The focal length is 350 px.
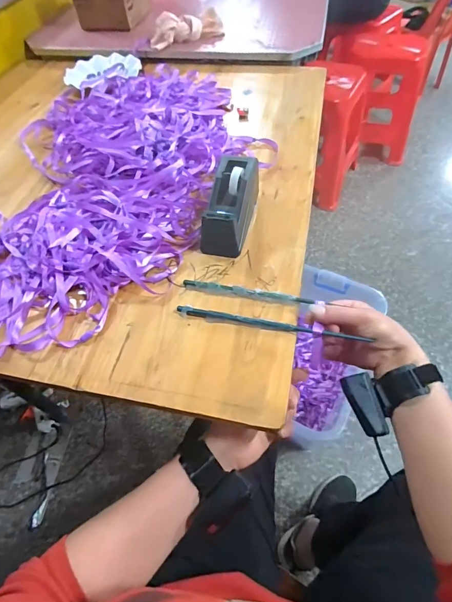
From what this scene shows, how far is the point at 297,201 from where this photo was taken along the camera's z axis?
0.562 m

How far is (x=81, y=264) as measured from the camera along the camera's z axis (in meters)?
0.474

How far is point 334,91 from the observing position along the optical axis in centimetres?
130.7

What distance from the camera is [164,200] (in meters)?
0.538

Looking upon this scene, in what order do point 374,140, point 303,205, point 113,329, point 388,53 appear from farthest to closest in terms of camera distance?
1. point 374,140
2. point 388,53
3. point 303,205
4. point 113,329

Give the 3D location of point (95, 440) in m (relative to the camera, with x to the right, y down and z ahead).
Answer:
(-0.395, 0.420, 1.071)

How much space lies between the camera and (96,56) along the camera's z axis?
0.876 metres

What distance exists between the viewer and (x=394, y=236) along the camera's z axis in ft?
4.719

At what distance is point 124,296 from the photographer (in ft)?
1.531

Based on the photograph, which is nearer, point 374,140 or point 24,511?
point 24,511

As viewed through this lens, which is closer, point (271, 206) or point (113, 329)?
point (113, 329)

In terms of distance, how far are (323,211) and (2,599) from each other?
1.543 metres

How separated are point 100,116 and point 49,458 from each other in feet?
3.093

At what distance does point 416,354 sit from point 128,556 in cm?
37.3

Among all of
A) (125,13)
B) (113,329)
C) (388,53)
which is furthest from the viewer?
(388,53)

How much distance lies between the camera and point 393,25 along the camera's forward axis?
1.623 metres

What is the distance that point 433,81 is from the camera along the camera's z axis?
2.036 meters

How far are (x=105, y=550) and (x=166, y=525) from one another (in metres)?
0.063

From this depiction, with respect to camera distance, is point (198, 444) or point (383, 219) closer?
point (198, 444)

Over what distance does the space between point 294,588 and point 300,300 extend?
0.415 meters

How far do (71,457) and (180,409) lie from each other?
848 mm

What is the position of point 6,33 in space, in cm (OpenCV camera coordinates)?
(-59.6, -72.6, 92.2)

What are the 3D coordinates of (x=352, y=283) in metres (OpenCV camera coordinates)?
(0.370, -0.052, 1.014)
